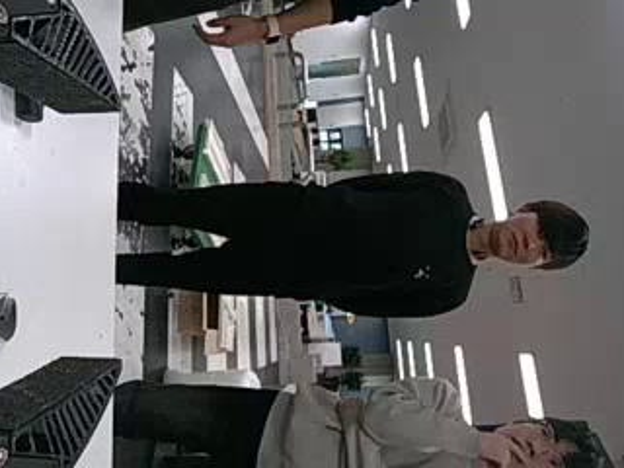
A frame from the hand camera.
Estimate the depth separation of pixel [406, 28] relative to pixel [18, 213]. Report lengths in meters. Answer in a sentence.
Compared with pixel [18, 213], pixel [406, 28] is farther from the lens by 6.1 metres.

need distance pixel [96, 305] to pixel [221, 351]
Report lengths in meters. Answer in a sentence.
Measured point to point, pixel [96, 305] and pixel [221, 351] are 2.5 metres apart.

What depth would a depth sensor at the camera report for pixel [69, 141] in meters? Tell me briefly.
The depth at pixel [69, 141] is 0.5 metres.

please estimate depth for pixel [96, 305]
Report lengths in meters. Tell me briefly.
The image puts pixel [96, 305] at a depth of 0.5 metres.

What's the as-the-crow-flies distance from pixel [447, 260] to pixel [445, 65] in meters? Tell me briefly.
The 3D distance between pixel [447, 260] and pixel [445, 65] comes to 5.3 metres.

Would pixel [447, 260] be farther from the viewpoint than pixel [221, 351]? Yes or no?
no

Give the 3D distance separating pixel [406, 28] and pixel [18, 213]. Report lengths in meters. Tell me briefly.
Pixel [406, 28] and pixel [18, 213] are 7.1 metres apart.

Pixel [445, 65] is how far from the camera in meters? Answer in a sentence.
From the viewpoint of this photo, pixel [445, 65] is 5.9 metres away.

